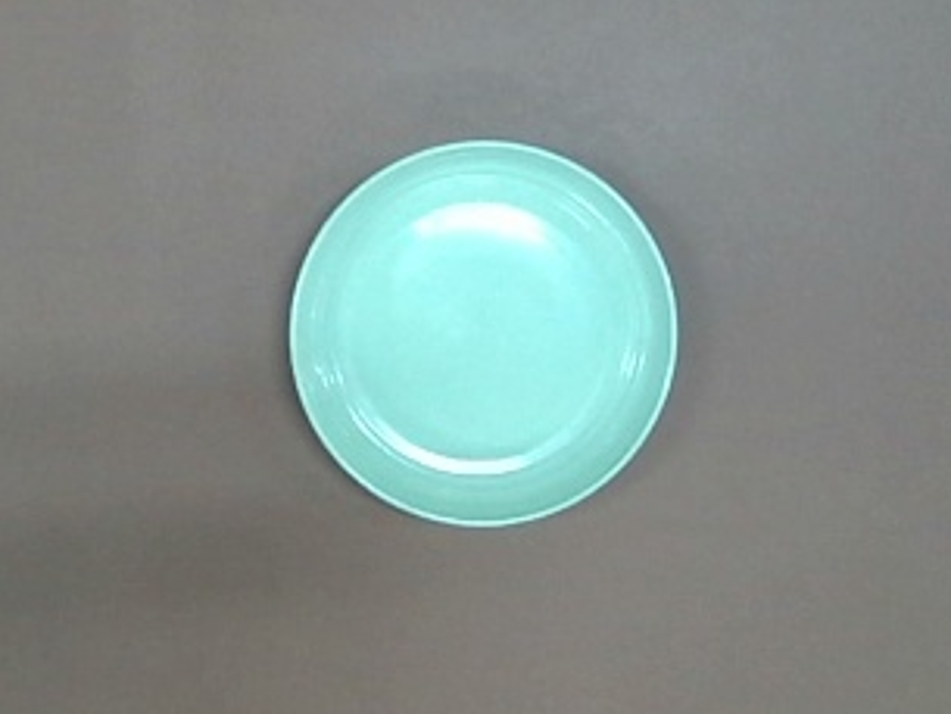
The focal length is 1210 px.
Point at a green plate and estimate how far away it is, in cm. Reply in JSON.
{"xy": [481, 303], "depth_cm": 63.8}
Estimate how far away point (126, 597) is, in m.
0.656
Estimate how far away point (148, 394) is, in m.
0.646
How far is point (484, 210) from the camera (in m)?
0.633
